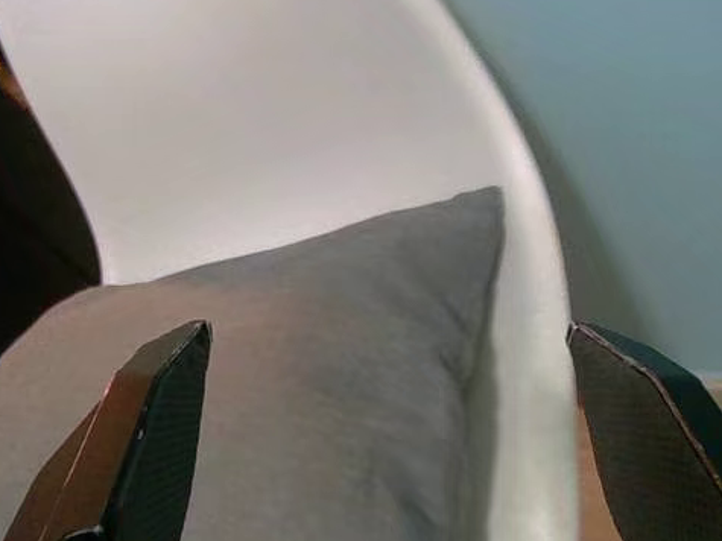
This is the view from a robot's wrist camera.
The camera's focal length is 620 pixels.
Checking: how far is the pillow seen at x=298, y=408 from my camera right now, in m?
Around 0.316 m.
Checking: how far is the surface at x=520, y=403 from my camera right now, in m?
Around 0.351 m.
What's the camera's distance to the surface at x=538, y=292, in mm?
The depth is 381 mm.
